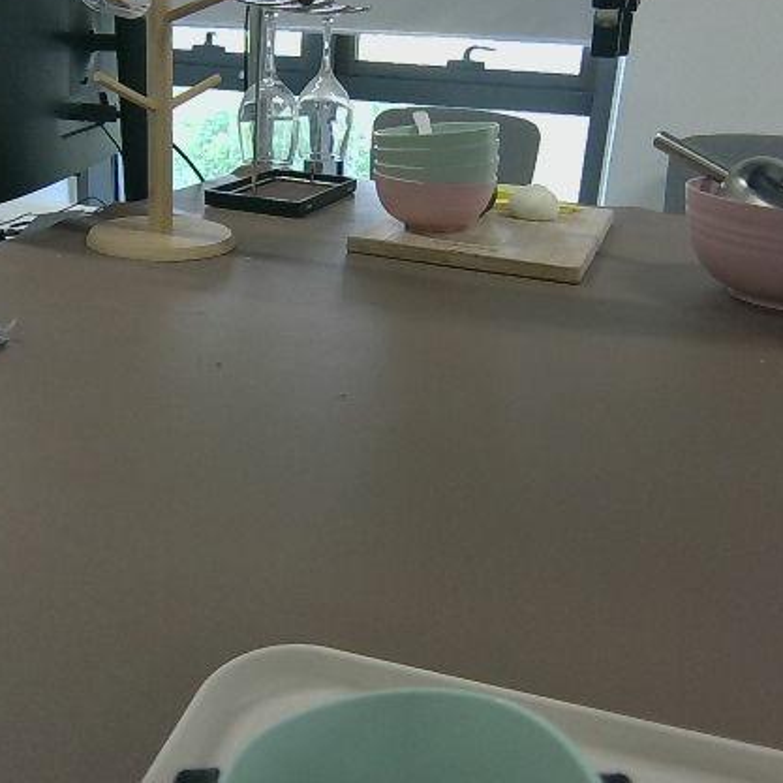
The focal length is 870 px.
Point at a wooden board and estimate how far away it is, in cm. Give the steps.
Pixel: (554, 252)
Edge pixels: (348, 245), (598, 245)
Apparent size = 598 - 348 = 250 px
Actual size: about 25.9 cm
Depth = focal length * actual size / apparent size = 870 * 25.9 / 250 = 90.1 cm
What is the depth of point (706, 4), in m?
1.904
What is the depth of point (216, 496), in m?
0.425
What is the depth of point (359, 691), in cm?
29.7
